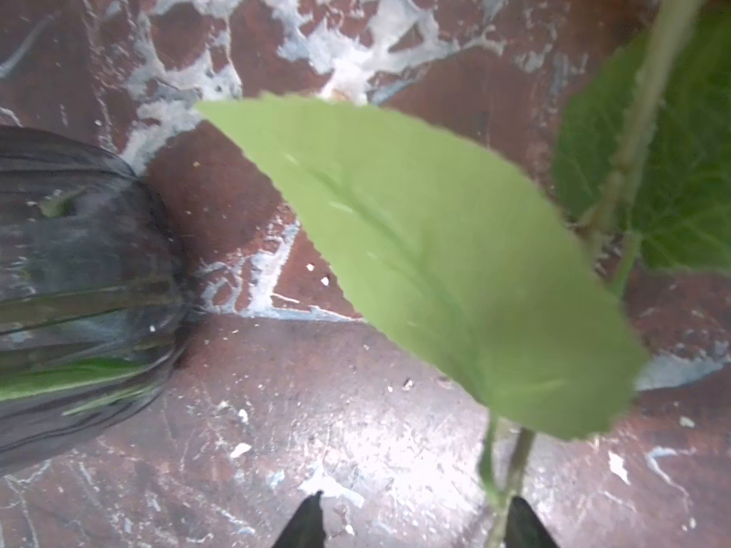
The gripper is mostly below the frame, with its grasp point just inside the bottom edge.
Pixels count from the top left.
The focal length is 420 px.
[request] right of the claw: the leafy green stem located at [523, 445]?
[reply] Yes.
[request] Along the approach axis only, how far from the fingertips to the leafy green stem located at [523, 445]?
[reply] Around 0.032 m to go.
